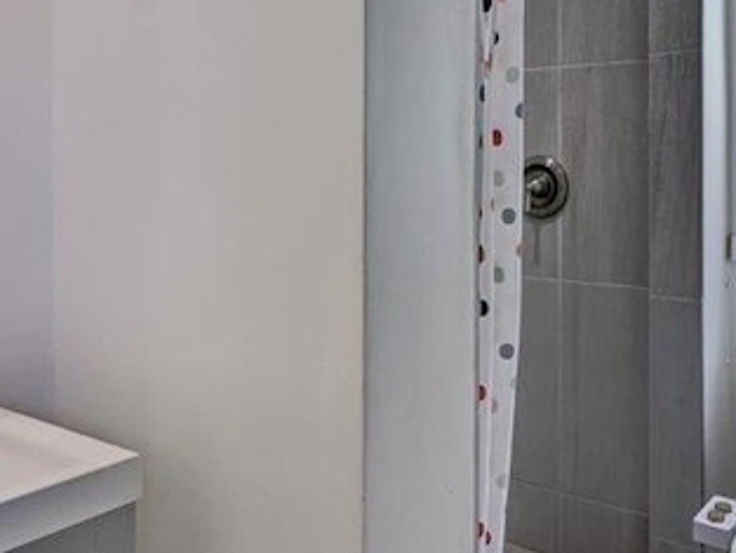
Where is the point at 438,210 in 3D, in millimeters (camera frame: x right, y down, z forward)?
(96, -89, 975)

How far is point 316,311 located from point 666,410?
1464 mm

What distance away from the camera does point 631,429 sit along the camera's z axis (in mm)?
2149

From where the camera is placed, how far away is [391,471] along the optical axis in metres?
0.94

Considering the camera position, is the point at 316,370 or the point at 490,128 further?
the point at 490,128

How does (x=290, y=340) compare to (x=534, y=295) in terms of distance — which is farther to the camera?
(x=534, y=295)

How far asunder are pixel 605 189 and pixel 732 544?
977mm

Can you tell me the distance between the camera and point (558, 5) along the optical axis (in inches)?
84.2

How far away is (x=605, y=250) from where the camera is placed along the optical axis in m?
2.14

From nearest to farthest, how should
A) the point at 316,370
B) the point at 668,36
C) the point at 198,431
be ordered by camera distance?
1. the point at 316,370
2. the point at 198,431
3. the point at 668,36

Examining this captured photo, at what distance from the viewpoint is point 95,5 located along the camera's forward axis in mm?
1195

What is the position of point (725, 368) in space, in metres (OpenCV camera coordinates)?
(1.04, 0.26, 2.11)

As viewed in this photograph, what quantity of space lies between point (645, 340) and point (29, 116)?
1648mm

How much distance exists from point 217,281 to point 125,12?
454 millimetres

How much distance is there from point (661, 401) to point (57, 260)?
157 centimetres

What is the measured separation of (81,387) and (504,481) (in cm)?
70

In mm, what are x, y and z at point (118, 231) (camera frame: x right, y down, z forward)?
(-384, -75, 1195)

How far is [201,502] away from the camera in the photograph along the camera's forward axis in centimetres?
111

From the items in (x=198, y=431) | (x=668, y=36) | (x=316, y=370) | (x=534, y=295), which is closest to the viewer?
(x=316, y=370)

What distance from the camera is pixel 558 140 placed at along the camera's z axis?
2205mm

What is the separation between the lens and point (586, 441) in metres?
2.24

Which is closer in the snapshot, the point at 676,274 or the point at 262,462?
the point at 262,462

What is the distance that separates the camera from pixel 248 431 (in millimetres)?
1034
